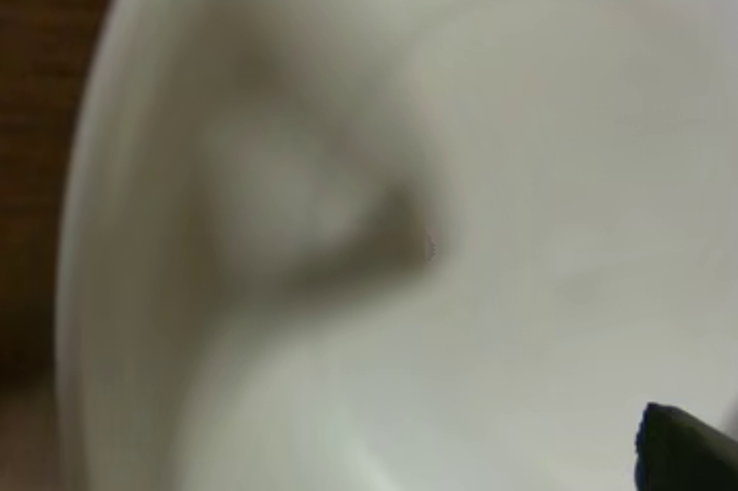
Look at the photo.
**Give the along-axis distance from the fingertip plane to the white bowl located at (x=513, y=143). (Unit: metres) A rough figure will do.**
roughly 0.06 metres

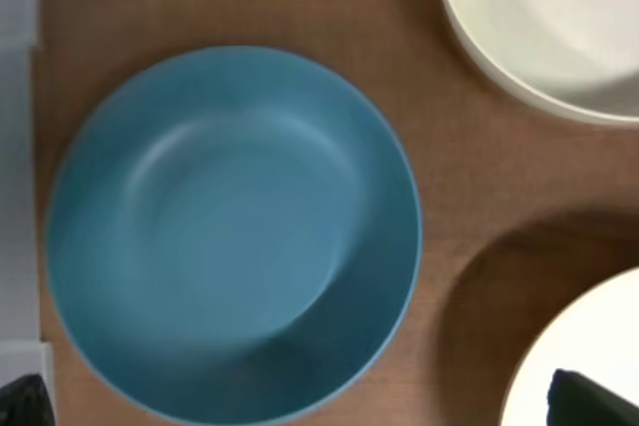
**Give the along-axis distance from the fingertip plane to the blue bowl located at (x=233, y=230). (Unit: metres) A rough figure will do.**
roughly 0.21 metres

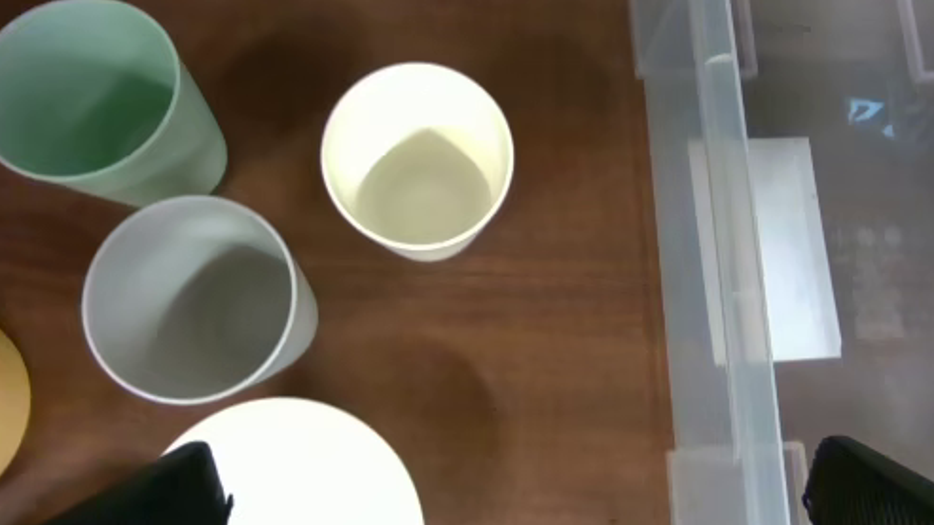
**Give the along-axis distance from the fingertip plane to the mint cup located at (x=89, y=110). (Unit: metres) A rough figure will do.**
roughly 0.22 metres

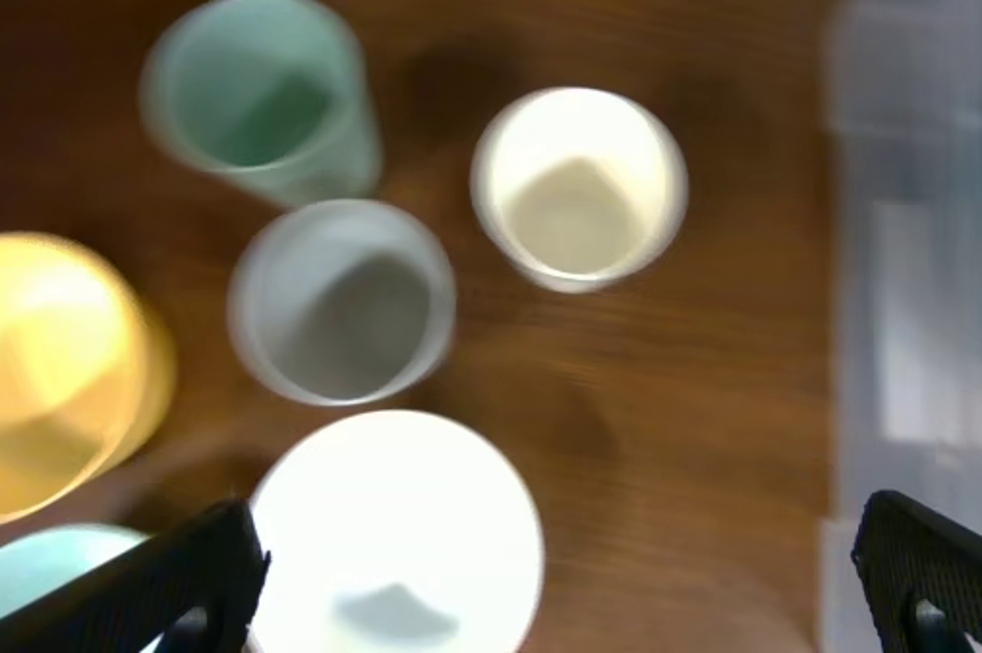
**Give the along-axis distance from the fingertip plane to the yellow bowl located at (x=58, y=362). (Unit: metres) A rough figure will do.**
roughly 0.19 metres

